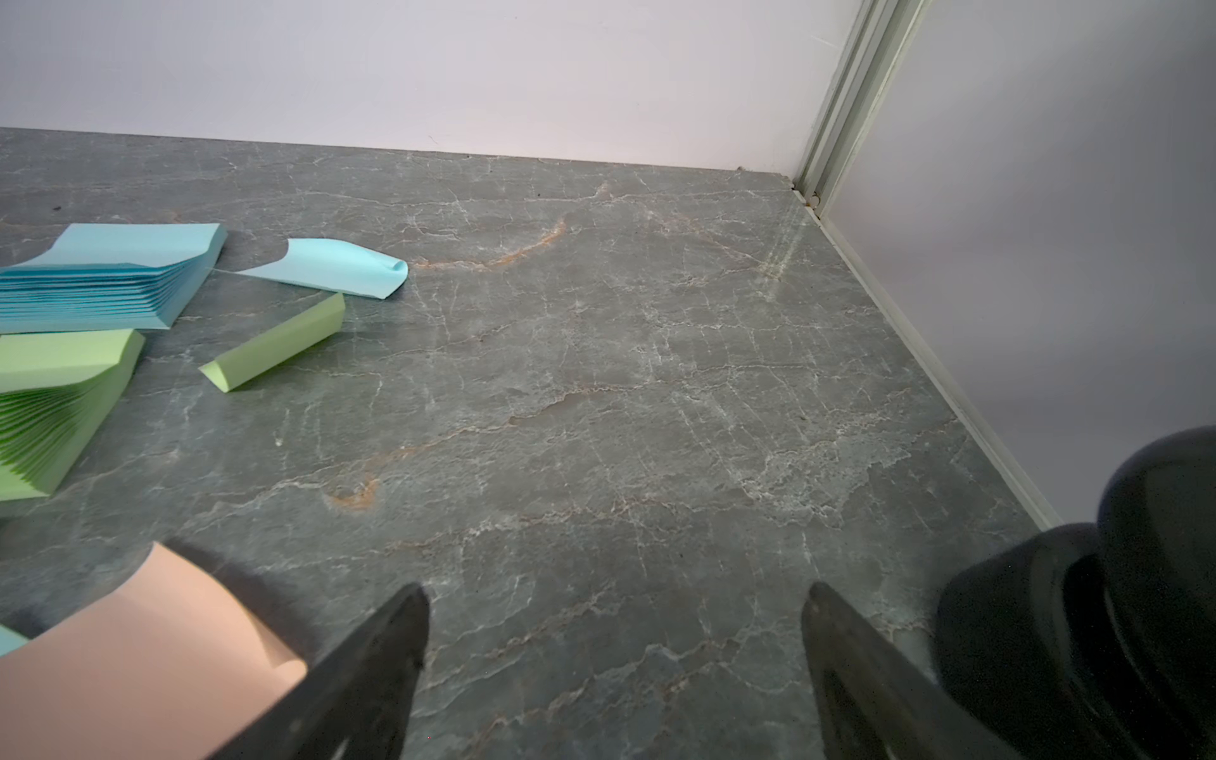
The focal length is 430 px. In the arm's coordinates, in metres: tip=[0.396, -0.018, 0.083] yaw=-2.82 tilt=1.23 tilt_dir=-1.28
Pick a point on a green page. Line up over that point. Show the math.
Green page: at (238, 365)
Spot straight below the gripper: (597, 679)
Gap right in the image: about -0.171 m
Gap up in the image: about 0.107 m
Image right, in the arm's axes = (cos(yaw), sin(yaw)) = (cos(-2.82), sin(-2.82)) = (-0.949, -0.316)
Image up, in the arm's axes = (-sin(yaw), cos(yaw)) = (0.316, -0.949)
Move = gap right * image right + gap up * image up = -0.171 * (-0.949, -0.316) + 0.107 * (0.316, -0.949) = (0.196, -0.048) m
Target = tip + move = (0.396, -0.018) + (0.196, -0.048) = (0.592, -0.066) m
Distance to move = sqrt(0.196^2 + (-0.048)^2) = 0.202 m
Already lined up (within 0.02 m)? 0.202 >= 0.02, so no
